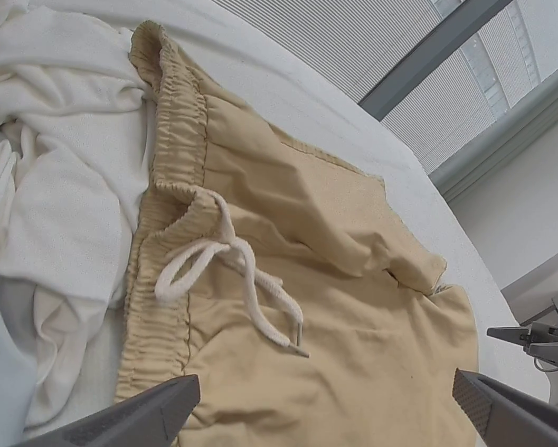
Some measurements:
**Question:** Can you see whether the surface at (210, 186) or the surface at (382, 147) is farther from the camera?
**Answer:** It's the surface at (382, 147).

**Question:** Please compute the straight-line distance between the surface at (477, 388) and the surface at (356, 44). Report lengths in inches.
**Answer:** Estimated: 55.6 inches.

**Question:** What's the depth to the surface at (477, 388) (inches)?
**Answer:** I'd estimate 2.5 inches.

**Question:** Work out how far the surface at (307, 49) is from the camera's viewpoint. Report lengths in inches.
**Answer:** About 43.6 inches from the camera.

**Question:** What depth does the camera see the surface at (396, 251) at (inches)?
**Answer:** Roughly 10.3 inches from the viewpoint.

